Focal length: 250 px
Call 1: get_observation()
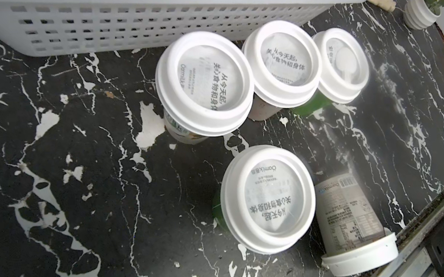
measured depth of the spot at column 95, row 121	8.6 inches
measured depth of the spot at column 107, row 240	7.7 inches
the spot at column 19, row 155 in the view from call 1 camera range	7.7 inches
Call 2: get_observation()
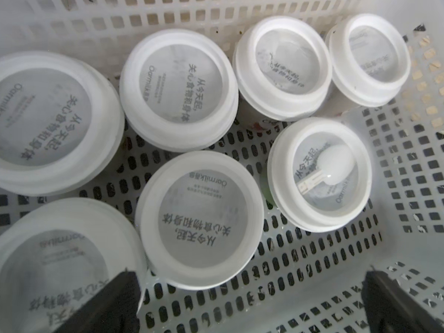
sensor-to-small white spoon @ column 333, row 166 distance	6.3 inches
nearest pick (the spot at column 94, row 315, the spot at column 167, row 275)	the spot at column 94, row 315
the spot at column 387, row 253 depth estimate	9.1 inches
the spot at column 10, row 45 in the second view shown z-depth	5.8 inches
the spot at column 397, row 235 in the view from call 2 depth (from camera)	9.2 inches
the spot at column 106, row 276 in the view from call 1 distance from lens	7.4 inches
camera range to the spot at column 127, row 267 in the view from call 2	5.2 inches
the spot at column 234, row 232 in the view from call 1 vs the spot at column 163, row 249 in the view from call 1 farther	the spot at column 163, row 249 in the view from call 1
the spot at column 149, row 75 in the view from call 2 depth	5.7 inches
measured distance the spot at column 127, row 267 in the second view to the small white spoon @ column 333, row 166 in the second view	5.1 inches
